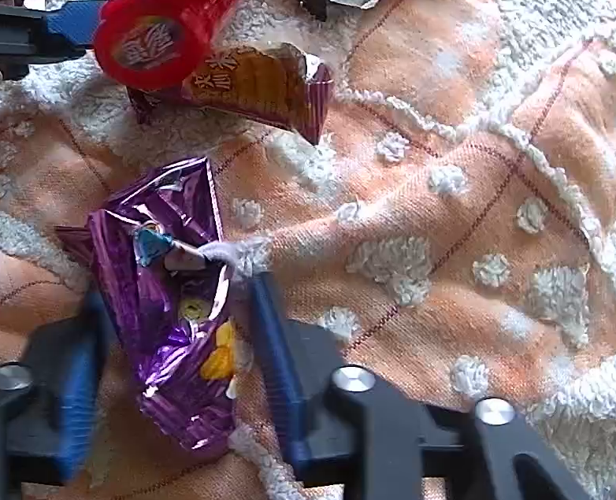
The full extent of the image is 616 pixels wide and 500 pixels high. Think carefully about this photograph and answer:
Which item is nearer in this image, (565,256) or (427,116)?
(565,256)

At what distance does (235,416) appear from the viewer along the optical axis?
10.8 centimetres

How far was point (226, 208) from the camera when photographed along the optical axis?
14.2 centimetres

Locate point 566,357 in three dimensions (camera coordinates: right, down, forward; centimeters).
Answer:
(7.3, 3.2, 11.9)

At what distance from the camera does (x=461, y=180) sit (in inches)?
4.85

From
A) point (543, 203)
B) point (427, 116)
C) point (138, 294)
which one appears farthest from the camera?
point (427, 116)

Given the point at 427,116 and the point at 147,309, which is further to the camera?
the point at 427,116

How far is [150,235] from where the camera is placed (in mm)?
106

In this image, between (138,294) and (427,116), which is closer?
(138,294)

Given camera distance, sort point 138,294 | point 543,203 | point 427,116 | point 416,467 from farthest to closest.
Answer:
point 427,116, point 543,203, point 138,294, point 416,467

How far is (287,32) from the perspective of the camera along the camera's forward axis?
0.528ft

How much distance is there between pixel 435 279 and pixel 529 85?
0.225ft

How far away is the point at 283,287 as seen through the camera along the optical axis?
0.414 ft

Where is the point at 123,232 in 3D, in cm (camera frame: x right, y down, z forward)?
(-4.1, -0.3, 10.3)

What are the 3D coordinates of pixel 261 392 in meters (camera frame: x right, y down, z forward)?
(-0.010, 0.037, 0.120)

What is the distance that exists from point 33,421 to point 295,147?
10.7cm

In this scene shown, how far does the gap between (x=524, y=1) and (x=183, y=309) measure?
0.163m

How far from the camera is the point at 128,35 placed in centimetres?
11.2

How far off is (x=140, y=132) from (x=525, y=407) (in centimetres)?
14.7

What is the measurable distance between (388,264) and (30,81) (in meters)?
0.155

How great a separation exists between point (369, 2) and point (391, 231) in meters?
0.084

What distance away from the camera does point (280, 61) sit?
0.121 meters

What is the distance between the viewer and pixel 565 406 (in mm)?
115
